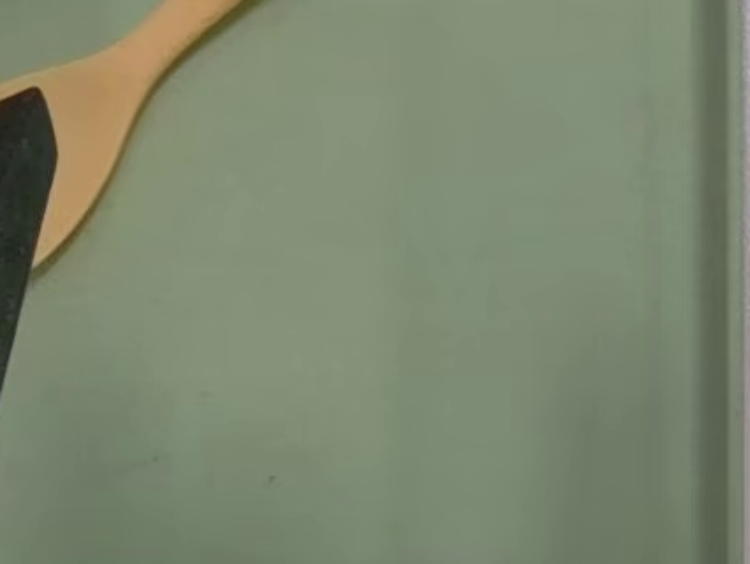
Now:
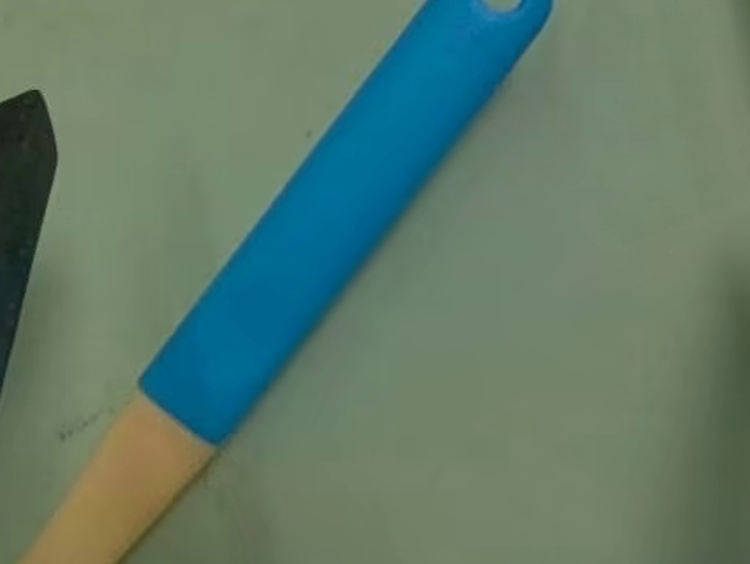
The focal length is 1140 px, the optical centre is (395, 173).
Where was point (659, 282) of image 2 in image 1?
out of view
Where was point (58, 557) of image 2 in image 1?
[171, 22]
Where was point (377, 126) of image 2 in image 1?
out of view
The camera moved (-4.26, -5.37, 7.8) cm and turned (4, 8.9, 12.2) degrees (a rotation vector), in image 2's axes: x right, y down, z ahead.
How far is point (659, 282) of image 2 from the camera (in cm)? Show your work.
Same point in image 1: out of view, so can't triangulate
Depth by eye ≈ 16.1 cm
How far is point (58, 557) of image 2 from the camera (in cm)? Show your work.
Same point in image 1: (171, 22)
Lens distortion: small
With the camera's turn undone = (171, 22) rotated by (-4, -8.9, -12.2) degrees = (-37, 169)
Shift in y = 169 - 557 = -388 px
Pixels from centre = 169 - 173 = -4 px
Depth = (focal length * move down - pixels from centre * move ahead) / shift = (1140 * (-5.37) - (-4) * 7.8) / (-388) = (-6121.8 - (-31.2)) / (-388) = -6090.6 / (-388) = 15.7 cm
